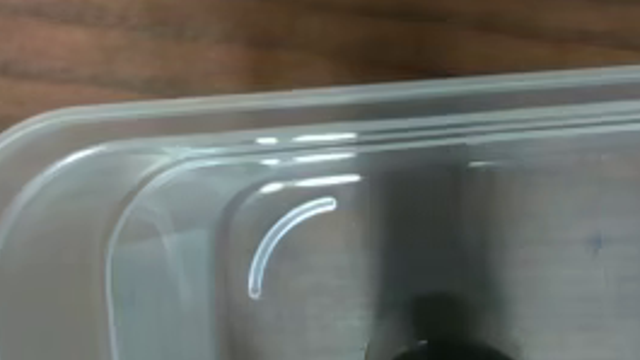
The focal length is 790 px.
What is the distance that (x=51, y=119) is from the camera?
10.2 centimetres

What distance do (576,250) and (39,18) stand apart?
0.467ft

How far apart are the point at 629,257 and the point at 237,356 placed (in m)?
0.101

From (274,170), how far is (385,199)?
1.10 inches

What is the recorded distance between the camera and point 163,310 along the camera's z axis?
0.201 m

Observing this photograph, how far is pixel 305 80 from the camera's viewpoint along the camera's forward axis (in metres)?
0.197

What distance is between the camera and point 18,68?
0.670 ft

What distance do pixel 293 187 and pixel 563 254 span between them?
0.069 metres

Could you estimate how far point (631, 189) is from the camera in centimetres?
18.8

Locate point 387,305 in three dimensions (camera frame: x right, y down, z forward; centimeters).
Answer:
(1.7, 3.1, 19.5)

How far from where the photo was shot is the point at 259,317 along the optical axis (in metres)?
0.198

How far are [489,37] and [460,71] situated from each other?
1.1 cm

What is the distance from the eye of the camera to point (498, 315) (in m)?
0.192

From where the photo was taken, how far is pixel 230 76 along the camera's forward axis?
0.199 metres

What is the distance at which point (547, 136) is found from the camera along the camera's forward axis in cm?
18.9

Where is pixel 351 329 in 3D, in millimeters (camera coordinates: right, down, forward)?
(8, 37, 196)

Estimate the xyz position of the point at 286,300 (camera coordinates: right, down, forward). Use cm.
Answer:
(-0.8, 3.0, 19.7)
